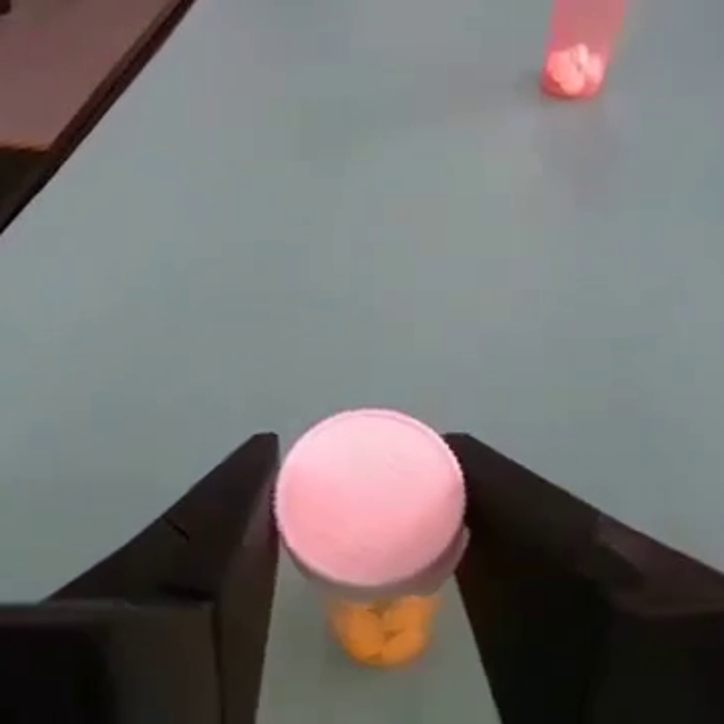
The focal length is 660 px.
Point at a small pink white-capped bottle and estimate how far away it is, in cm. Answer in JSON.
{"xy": [580, 61], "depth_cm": 23.6}
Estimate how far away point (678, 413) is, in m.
0.162
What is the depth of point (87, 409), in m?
0.175
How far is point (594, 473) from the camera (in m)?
0.154
